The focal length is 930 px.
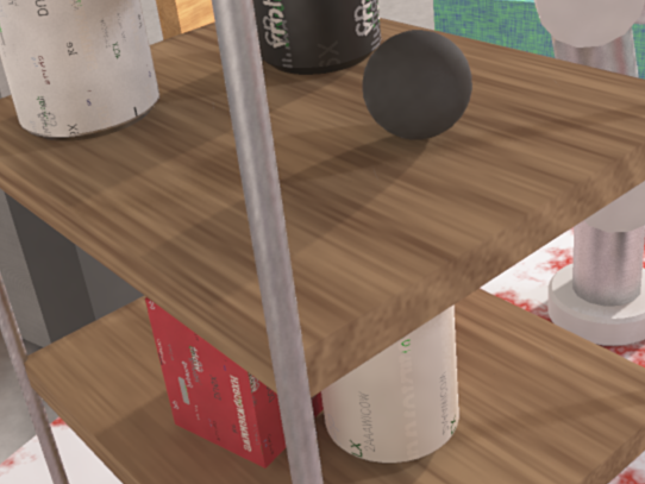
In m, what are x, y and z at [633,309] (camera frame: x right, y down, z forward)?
(0.319, 0.069, 0.971)

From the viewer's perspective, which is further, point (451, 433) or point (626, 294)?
point (626, 294)

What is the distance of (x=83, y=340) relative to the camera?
536 millimetres

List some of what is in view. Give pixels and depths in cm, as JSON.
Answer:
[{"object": "ball", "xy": [417, 85], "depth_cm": 34.3}]

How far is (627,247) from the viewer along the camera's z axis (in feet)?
3.097

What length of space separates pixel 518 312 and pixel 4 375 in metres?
2.229

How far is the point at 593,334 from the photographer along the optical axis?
0.975 m

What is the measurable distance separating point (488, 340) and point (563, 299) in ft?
1.728

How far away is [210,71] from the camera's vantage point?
1.522 ft

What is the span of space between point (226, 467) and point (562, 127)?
0.218 metres

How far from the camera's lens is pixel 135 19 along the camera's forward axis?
1.313ft

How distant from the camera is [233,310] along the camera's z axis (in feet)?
0.930

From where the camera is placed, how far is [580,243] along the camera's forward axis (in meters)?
0.964

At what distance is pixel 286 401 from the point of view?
26.3 cm

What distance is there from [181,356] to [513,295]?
27.60 inches

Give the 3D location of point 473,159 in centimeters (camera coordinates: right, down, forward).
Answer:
(5.7, -3.1, 35.1)
